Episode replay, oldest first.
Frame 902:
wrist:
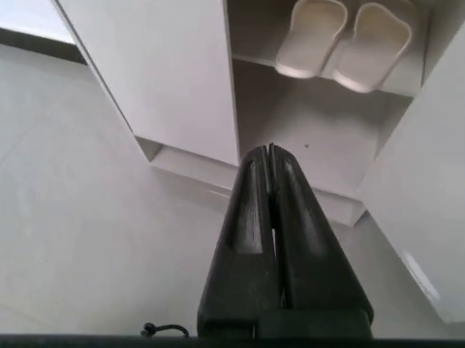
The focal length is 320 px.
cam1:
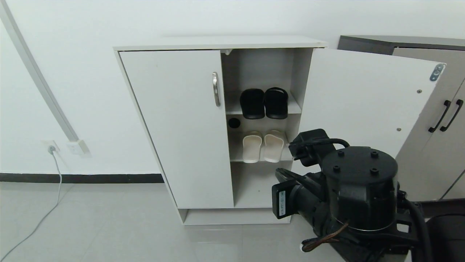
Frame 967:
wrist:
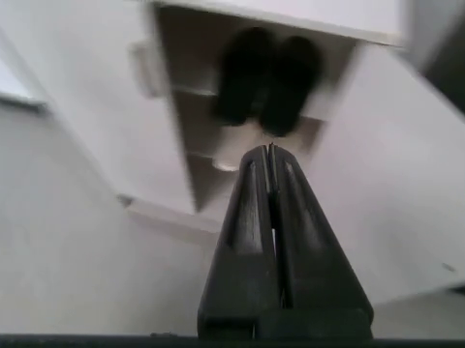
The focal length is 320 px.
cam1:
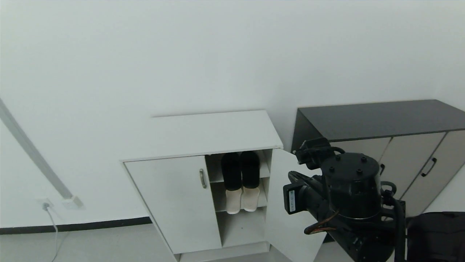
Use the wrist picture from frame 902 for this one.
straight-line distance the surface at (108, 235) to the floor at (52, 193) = 0.215 m
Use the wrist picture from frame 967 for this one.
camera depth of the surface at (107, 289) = 0.996 m
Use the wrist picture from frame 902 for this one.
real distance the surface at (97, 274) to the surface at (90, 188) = 0.233 m
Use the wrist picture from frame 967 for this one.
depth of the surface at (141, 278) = 0.998 m
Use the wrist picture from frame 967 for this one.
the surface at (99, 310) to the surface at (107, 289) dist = 0.063 m
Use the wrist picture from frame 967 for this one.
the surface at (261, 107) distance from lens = 0.581 m
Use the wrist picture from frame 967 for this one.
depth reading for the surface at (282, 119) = 0.572 m
